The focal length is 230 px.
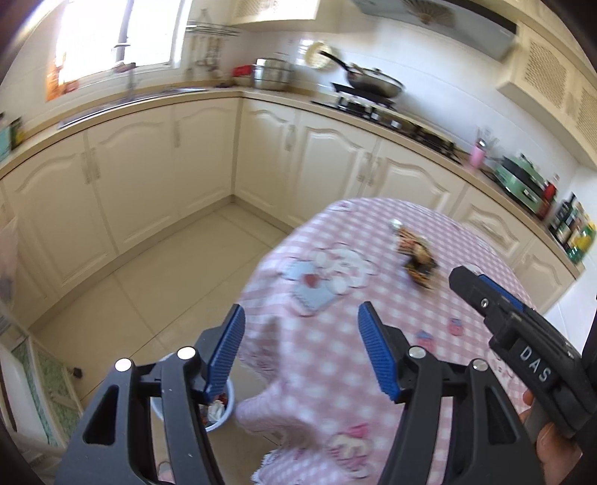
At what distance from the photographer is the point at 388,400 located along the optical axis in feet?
0.544

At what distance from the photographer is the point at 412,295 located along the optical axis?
27.1 centimetres

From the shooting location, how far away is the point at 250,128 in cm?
116.0

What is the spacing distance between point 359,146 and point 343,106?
366mm

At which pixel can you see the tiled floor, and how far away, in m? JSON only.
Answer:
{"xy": [156, 276], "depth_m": 1.006}

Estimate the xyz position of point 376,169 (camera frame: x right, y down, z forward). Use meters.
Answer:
(0.330, -0.344, 0.915)

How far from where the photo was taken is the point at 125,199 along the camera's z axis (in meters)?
0.828

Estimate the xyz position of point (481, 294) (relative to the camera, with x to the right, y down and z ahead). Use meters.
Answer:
(0.114, 0.029, 0.109)

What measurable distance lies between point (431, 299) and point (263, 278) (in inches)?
9.11

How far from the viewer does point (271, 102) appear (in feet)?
3.300

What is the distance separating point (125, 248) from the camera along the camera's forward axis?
0.953 meters

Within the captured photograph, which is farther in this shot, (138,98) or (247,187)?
(247,187)

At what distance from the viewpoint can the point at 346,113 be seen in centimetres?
86.9

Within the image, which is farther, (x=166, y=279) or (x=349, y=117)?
(x=166, y=279)

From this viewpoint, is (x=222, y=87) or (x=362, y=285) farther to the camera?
(x=222, y=87)

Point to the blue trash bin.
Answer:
(223,408)

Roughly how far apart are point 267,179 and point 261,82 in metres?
0.741

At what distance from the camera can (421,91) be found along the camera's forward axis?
100.8cm

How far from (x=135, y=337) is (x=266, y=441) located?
684 mm
